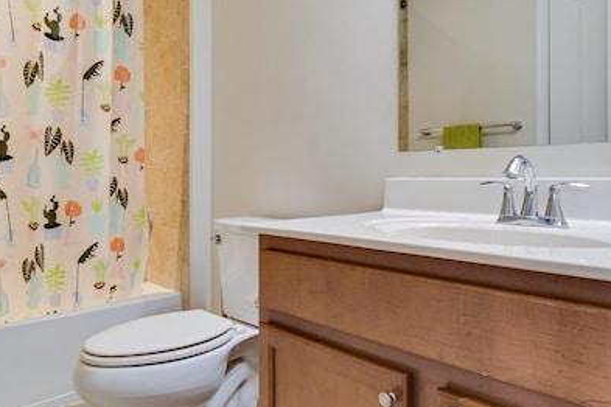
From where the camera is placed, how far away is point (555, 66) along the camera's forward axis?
43.0 inches

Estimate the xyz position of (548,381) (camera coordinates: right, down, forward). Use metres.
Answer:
(0.30, 0.22, 0.58)

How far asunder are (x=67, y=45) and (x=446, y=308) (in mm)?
1753

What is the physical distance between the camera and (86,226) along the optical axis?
6.07 ft

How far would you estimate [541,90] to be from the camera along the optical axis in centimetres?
111

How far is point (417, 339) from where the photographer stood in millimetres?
731

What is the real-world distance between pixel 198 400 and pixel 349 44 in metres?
1.16

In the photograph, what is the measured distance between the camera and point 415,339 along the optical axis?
2.40 feet

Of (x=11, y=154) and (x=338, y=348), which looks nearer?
(x=338, y=348)

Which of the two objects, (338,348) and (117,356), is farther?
(117,356)

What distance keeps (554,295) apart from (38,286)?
1.77m

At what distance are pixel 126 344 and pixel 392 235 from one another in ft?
2.68

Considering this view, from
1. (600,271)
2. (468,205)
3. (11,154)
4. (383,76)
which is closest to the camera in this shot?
(600,271)

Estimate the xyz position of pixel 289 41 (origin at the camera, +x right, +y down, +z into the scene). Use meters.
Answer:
(-0.06, -0.60, 1.66)

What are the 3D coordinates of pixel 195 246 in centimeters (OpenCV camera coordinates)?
(-49, 19, 209)

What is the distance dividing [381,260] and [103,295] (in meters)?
1.51

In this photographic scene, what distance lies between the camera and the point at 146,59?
240 centimetres

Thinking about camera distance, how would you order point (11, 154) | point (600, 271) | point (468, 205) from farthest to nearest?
point (11, 154), point (468, 205), point (600, 271)

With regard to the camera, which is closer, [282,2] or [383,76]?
[383,76]

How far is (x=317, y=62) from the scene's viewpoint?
158 centimetres

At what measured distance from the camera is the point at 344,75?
1501 millimetres

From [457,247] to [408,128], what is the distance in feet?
2.46

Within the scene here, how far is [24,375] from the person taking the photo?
1.70 metres
